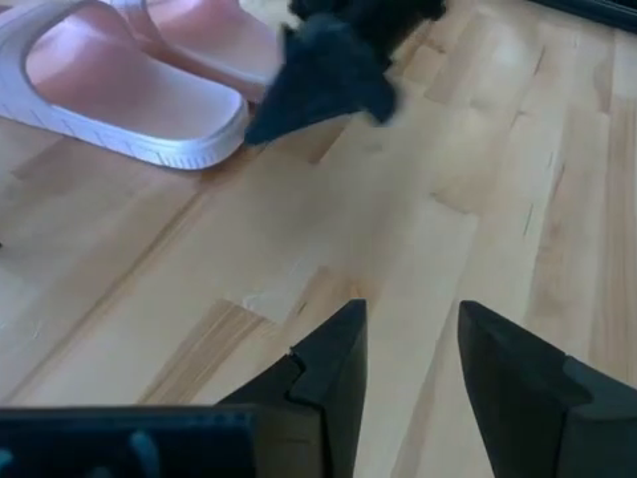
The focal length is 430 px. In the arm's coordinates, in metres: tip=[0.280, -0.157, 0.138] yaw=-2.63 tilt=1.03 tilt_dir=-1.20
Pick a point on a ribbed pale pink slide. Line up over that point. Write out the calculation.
Ribbed pale pink slide: pixel (51, 67)
Going straight down, the gripper lands at: (332, 449)
Error right in the image ≈ -0.240 m
Error up in the image ≈ 0.262 m
Image right, in the arm's axes = (cos(yaw), sin(yaw)) = (cos(-2.63), sin(-2.63)) = (-0.872, -0.490)
Image up, in the arm's axes = (-sin(yaw), cos(yaw)) = (0.490, -0.872)
Move = error right · image right + error up · image up = -0.240 · (-0.872, -0.490) + 0.262 · (0.490, -0.872) = (0.338, -0.111) m
Goal = tip + move = (0.280, -0.157) + (0.338, -0.111) = (0.618, -0.268) m
Distance to move = √(0.338² + (-0.111)²) = 0.356 m
Lined up already (within 0.02 m)? 0.356 ≥ 0.02, so no
